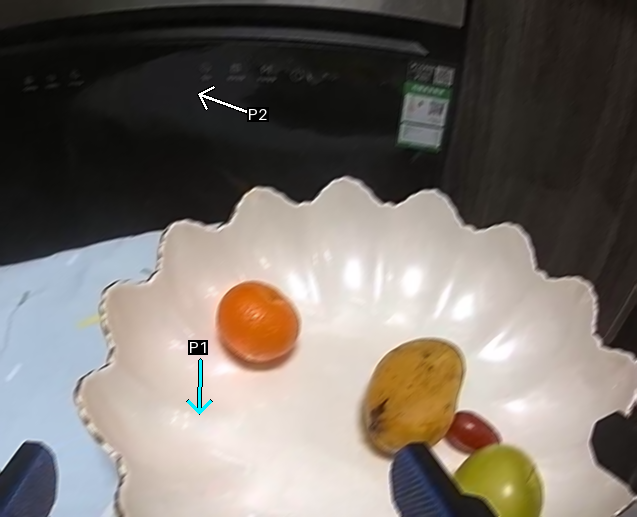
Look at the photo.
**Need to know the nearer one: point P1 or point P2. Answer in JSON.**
{"answer": "point P1"}

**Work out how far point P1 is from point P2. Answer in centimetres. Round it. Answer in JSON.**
{"answer_cm": 30}

